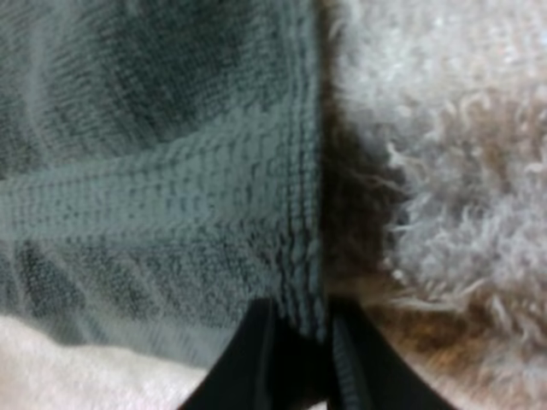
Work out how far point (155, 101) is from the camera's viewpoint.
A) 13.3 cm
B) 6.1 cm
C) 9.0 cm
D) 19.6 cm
A) 13.3 cm
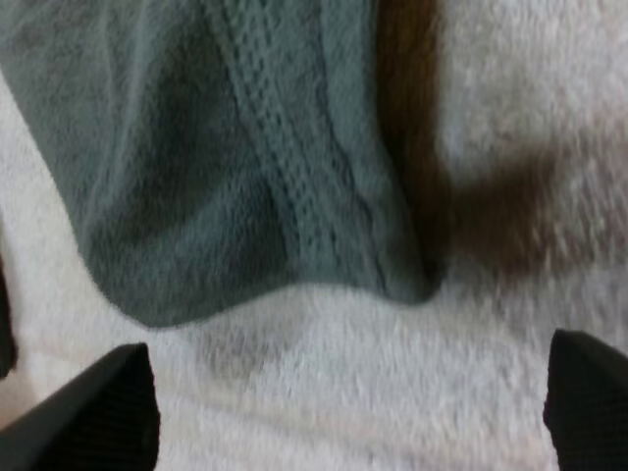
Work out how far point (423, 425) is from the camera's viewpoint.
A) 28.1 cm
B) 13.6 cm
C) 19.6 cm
C) 19.6 cm
